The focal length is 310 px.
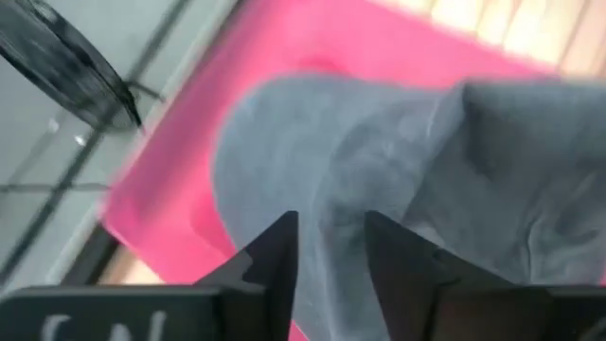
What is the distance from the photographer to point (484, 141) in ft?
0.376

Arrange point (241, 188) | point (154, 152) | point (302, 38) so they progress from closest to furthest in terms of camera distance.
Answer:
point (241, 188), point (154, 152), point (302, 38)

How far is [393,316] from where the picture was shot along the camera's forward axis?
0.268 ft

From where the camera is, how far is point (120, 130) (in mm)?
1128

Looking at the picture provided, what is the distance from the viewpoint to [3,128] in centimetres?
138.8

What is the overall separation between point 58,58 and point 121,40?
57.5 cm

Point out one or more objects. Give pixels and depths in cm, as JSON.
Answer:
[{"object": "pink bin", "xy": [189, 218], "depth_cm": 22.2}, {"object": "grey hat", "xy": [330, 205], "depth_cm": 11.1}]

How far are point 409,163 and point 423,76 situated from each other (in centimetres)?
14.4

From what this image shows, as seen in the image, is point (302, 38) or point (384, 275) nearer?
point (384, 275)

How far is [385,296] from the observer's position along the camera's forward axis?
86 millimetres

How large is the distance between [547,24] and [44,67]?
128.5 cm

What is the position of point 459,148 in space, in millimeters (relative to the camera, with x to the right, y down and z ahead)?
(58, -9, 115)

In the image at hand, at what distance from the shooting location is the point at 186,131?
202 mm

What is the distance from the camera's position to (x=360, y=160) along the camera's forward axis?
112 millimetres

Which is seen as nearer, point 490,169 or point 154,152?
point 490,169

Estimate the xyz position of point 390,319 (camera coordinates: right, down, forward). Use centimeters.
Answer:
(2.3, 4.0, 8.4)

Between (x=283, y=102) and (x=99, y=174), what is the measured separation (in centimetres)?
135.5

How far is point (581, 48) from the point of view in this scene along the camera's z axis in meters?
0.208
